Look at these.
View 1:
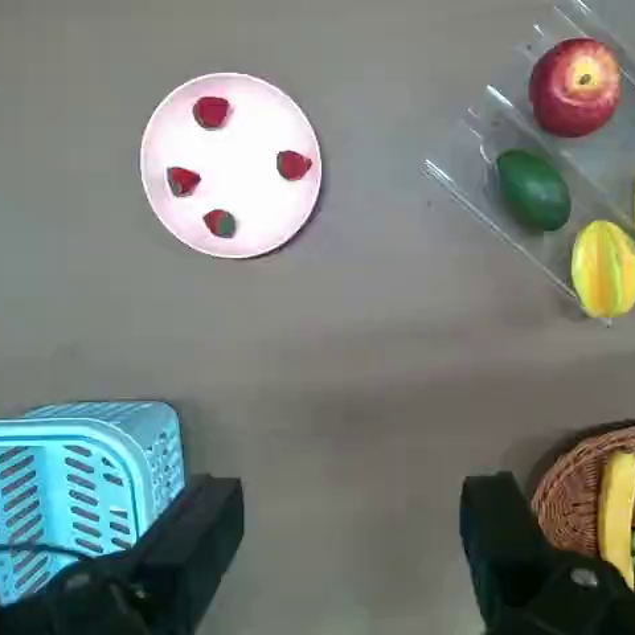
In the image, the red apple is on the right.
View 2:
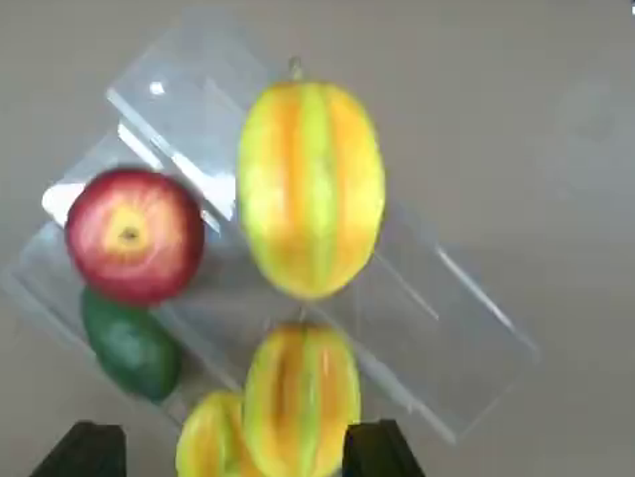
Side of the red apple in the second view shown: left.
